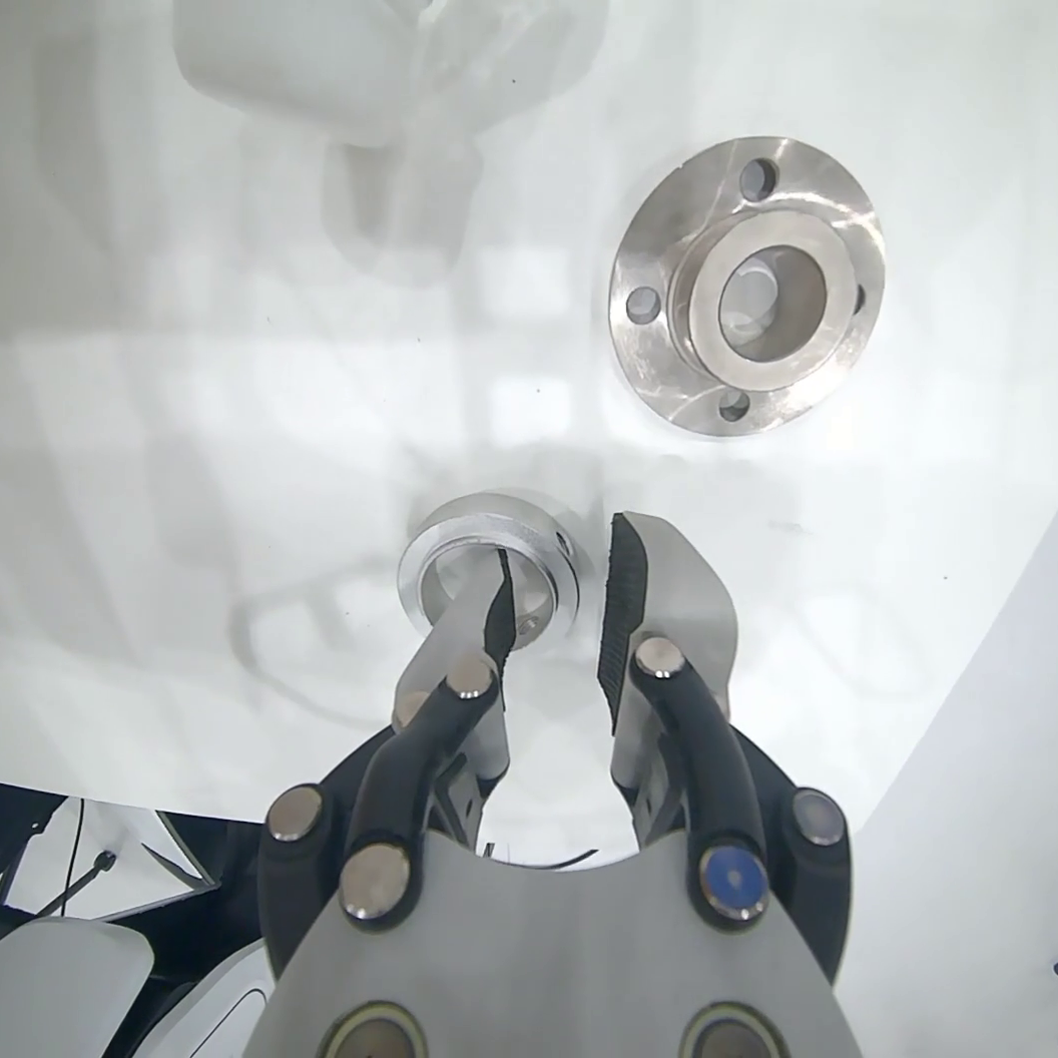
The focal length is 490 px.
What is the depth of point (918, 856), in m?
1.24
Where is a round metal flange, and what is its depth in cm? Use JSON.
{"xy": [748, 270], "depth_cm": 10.0}
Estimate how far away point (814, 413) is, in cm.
12.2
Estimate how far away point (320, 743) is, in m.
0.19
